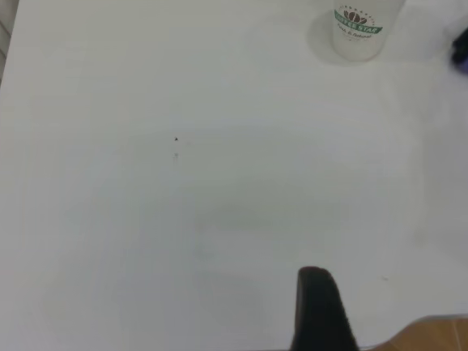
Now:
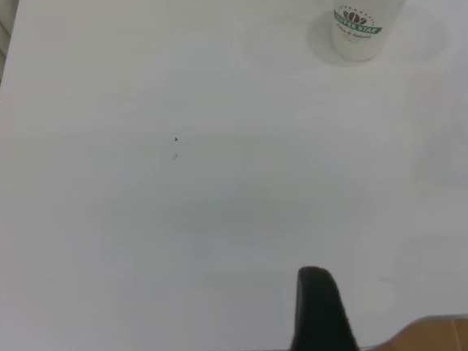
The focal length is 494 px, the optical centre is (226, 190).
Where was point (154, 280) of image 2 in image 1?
[154, 280]
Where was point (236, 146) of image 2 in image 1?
[236, 145]
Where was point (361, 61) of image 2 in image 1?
[361, 60]
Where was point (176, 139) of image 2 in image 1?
[176, 139]
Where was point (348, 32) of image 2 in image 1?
[348, 32]
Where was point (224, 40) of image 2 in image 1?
[225, 40]
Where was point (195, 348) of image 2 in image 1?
[196, 348]
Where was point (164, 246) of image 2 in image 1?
[165, 245]
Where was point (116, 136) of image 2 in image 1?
[116, 136]
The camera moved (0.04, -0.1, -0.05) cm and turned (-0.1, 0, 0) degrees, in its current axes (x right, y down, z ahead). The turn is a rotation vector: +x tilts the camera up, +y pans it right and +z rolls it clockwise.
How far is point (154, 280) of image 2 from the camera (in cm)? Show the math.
Match in image 1: (154, 280)
Lens distortion: small
Corrected for the turn = (154, 280) rotated by (0.1, 0, 0) degrees = (154, 279)
Disparity in y = 279 - 280 = -1 px, too small to triangulate
Depth: about 49.4 cm
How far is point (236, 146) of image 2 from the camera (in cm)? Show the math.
Match in image 1: (236, 145)
Lens distortion: small
Corrected for the turn = (236, 145) rotated by (0.1, 0, 0) degrees = (236, 144)
Disparity in y = 144 - 146 = -2 px, too small to triangulate
Depth: about 55.3 cm
